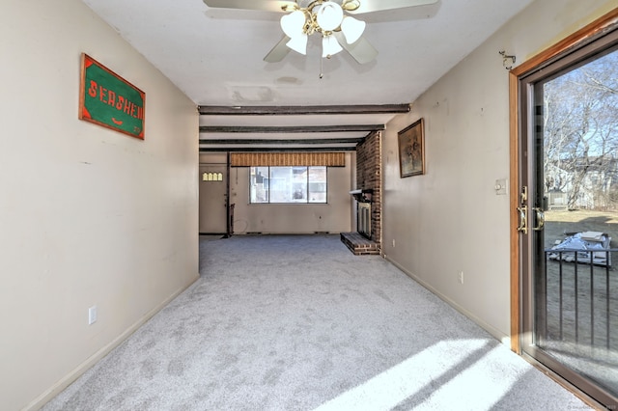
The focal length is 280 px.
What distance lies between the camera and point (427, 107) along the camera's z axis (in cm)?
330

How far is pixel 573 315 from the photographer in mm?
1837

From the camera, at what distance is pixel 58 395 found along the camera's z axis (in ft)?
5.05

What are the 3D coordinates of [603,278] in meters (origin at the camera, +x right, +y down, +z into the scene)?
(1.68, 0.42, 1.59)

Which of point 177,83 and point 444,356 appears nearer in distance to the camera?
point 444,356

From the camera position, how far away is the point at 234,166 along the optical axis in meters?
7.97

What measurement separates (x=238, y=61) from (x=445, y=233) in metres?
2.66

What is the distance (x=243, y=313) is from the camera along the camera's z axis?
263cm

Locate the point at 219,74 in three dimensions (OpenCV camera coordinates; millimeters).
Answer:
(-918, -1344, 2859)

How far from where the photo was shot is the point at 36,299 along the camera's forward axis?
145 centimetres

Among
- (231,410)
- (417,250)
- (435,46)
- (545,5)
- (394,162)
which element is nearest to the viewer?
(231,410)

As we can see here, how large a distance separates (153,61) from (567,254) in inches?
140

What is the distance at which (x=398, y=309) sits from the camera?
8.86 feet

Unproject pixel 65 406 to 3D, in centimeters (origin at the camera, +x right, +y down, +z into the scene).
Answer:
(-127, 105, 145)

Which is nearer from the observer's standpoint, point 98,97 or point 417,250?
point 98,97

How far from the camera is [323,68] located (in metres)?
2.71

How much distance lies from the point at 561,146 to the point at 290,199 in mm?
6866

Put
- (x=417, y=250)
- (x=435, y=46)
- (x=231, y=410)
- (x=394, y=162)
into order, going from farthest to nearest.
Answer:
(x=394, y=162) → (x=417, y=250) → (x=435, y=46) → (x=231, y=410)

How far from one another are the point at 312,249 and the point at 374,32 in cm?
434

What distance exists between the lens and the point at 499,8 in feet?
6.09

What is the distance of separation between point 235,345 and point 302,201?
632 cm

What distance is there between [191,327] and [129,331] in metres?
0.45
